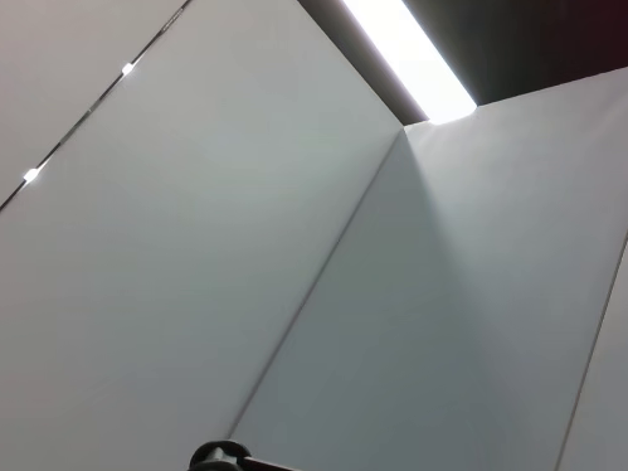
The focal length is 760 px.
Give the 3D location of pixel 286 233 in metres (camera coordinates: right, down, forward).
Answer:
(-0.037, -0.003, 1.014)

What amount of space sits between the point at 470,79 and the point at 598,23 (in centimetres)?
61.7

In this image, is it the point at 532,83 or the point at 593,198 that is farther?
the point at 532,83

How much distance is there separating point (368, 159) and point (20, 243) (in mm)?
544

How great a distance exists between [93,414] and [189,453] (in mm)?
129

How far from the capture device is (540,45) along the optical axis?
3.22 metres

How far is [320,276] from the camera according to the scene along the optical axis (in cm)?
104.4

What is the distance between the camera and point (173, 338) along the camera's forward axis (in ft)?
2.87

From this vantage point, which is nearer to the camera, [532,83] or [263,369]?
[263,369]

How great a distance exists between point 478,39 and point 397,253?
2558mm

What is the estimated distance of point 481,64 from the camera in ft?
11.08

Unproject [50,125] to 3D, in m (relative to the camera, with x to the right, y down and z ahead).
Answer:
(-0.276, -0.115, 0.807)

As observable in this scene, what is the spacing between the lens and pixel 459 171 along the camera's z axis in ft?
3.35

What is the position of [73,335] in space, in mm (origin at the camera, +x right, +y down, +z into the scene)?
(-251, 105, 794)

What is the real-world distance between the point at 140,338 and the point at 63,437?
0.13 metres

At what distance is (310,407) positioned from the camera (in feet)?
2.82

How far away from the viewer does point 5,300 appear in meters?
0.75

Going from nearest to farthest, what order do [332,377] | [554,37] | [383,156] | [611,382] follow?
1. [611,382]
2. [332,377]
3. [383,156]
4. [554,37]

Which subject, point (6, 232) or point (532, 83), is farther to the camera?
point (532, 83)

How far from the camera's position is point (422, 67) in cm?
329.9

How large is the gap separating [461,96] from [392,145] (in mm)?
2238

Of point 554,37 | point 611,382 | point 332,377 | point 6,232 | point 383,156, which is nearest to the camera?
point 611,382

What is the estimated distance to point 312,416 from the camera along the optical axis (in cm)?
84.6
